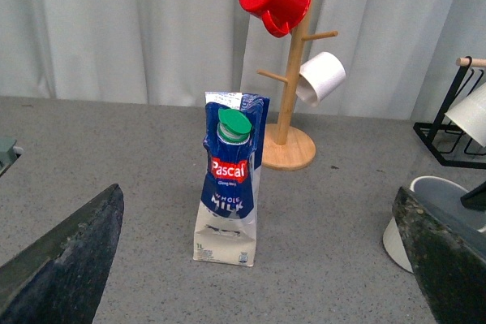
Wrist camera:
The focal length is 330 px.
What's the approach distance from the fingertips to the green cap at (234, 127)? Reply in plain English.
Roughly 7.0 in ahead of the tips.
